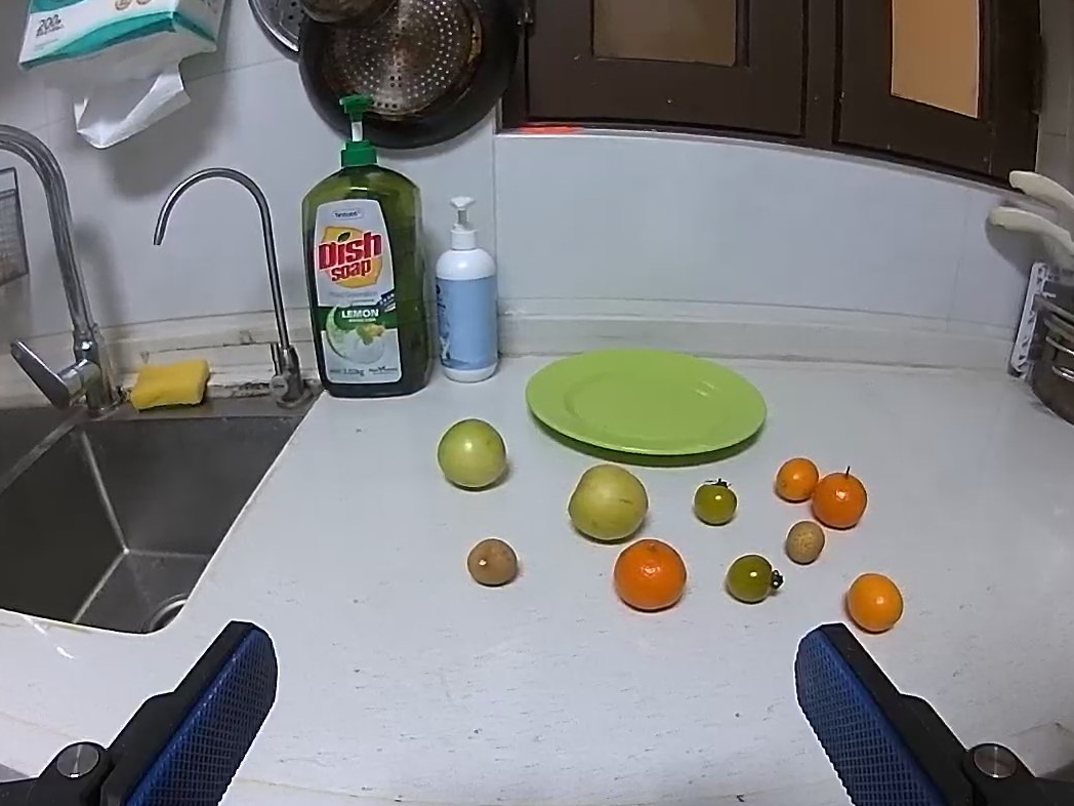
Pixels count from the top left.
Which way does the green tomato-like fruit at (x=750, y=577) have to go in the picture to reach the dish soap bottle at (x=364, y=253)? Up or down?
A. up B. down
A.

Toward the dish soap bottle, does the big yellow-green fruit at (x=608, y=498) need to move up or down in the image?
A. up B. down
A.

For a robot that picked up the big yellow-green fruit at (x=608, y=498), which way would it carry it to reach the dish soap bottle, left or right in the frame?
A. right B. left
B.

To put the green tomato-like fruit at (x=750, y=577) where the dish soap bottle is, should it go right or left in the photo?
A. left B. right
A.

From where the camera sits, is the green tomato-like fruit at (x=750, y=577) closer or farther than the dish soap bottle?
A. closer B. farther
A.

